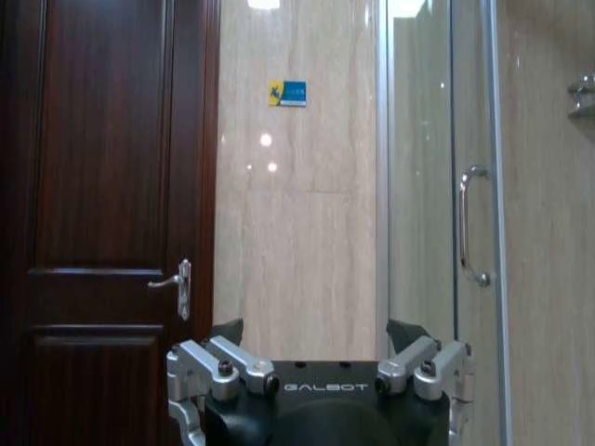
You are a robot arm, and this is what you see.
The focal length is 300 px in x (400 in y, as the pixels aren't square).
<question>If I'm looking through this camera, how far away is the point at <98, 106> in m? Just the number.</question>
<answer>1.029</answer>
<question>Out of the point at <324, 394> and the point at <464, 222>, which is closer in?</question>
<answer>point at <324, 394></answer>
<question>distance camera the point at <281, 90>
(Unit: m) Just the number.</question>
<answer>0.971</answer>
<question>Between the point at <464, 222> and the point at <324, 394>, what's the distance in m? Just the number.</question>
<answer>0.493</answer>
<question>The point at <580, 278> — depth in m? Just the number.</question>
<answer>0.977</answer>
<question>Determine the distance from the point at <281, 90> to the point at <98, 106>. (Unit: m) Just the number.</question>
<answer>0.635</answer>
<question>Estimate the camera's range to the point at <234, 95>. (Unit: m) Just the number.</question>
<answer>0.962</answer>
